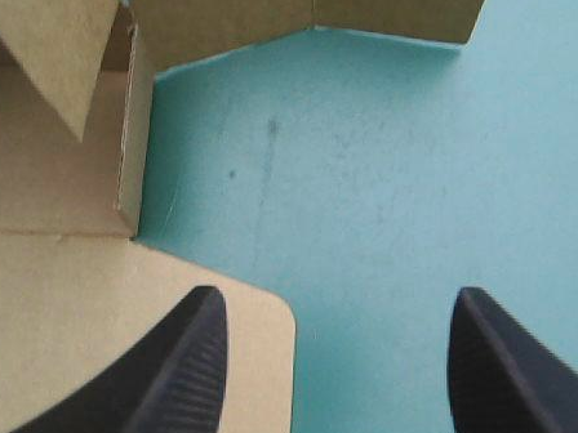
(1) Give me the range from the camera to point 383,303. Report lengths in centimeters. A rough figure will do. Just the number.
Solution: 37
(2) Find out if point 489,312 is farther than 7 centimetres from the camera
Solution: Yes
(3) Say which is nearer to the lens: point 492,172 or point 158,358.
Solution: point 158,358
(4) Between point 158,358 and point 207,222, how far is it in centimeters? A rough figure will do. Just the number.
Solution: 29
